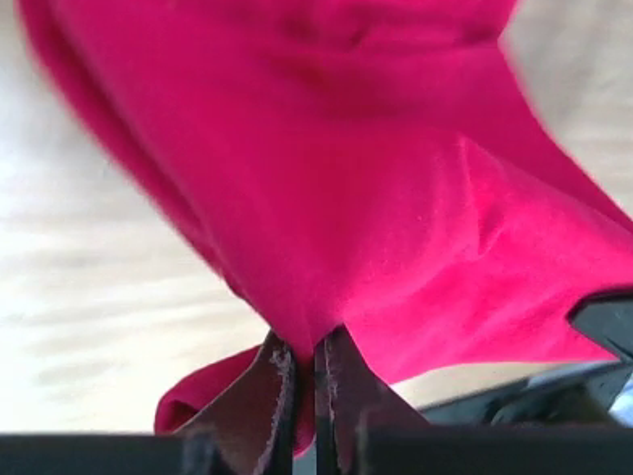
What distance is point column 440, row 398 from the camera at? Don't use digits.
Answer: four hundred sixty-one millimetres
Range to point column 273, row 382? Don't use digits.
Answer: one hundred millimetres
How big is the depth gap between point column 551, row 34 and point column 556, row 196? Don't use digits.
Answer: ninety-six millimetres
What distance is point column 485, row 109 from the camera at? Don't use digits.
Answer: two hundred seventy-seven millimetres
